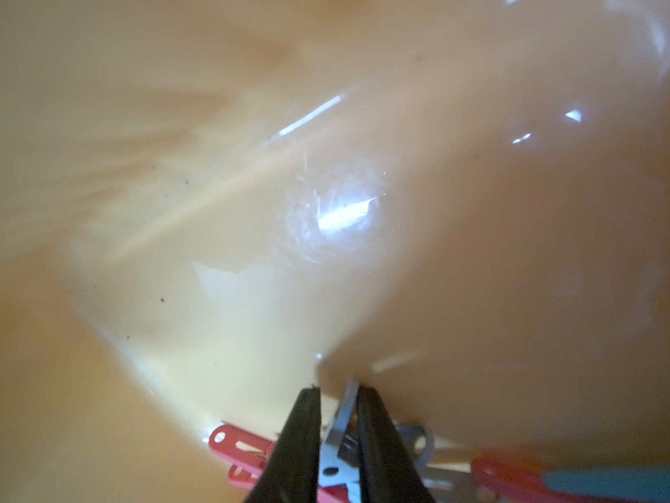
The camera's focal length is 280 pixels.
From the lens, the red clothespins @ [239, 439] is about 0.132 m away.
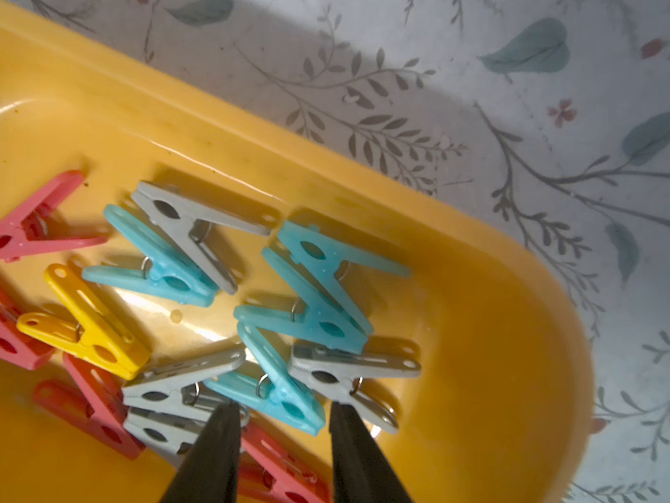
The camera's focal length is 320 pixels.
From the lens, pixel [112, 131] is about 0.122 m away.
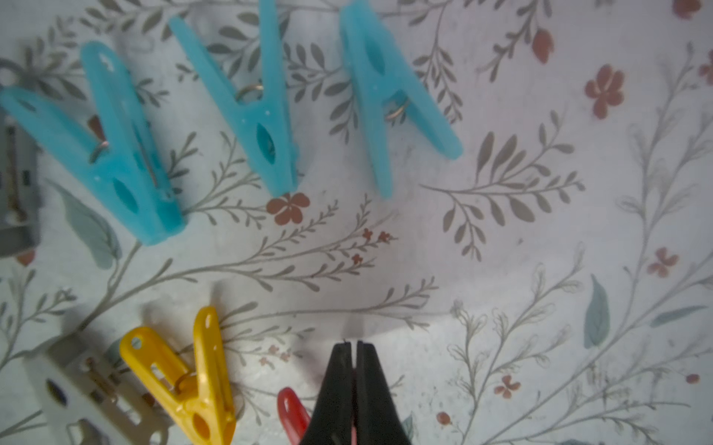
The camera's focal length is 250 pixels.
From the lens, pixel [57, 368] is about 0.085 m away.
